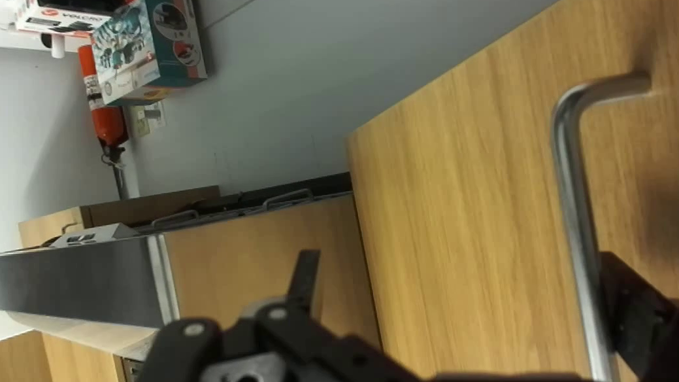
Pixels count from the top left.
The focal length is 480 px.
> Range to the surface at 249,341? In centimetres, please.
about 11.2 cm
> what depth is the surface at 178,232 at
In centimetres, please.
about 39.1 cm
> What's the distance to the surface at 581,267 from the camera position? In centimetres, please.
about 15.3 cm
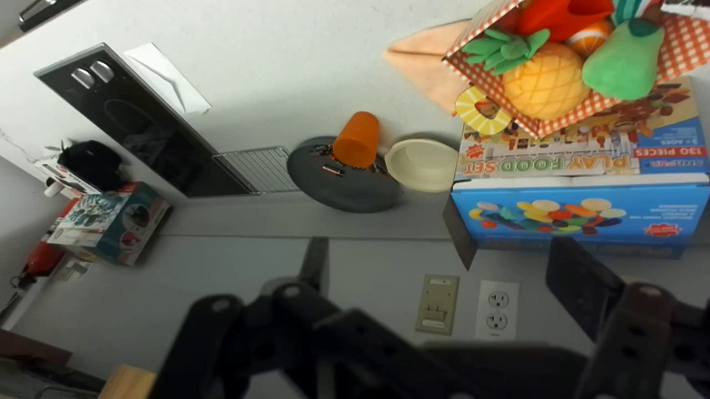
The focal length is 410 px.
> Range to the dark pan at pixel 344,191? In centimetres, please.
about 94.9 cm
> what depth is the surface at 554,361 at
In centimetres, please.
about 9.0 cm
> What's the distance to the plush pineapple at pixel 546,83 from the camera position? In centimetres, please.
about 46.4 cm
